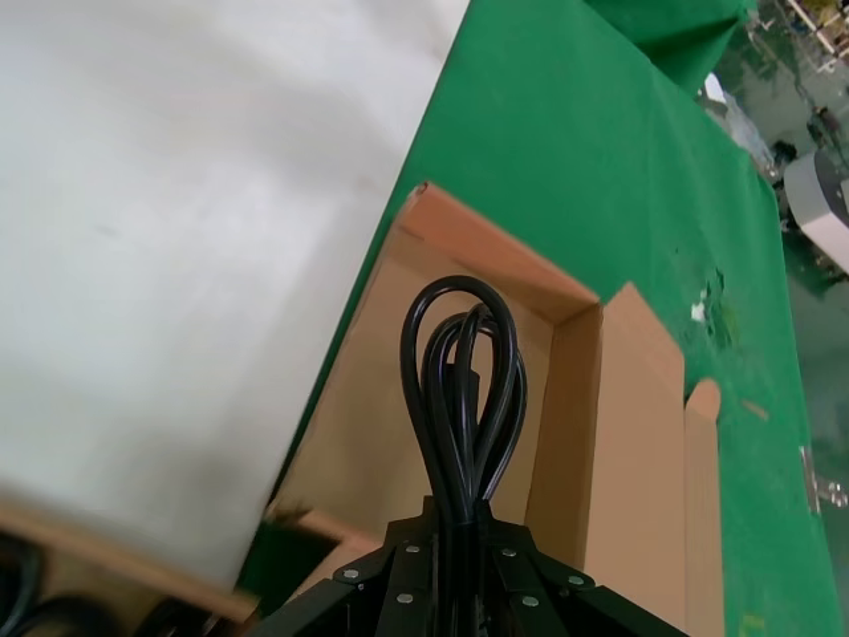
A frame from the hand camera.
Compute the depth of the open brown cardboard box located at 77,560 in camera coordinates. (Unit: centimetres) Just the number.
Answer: 22.5
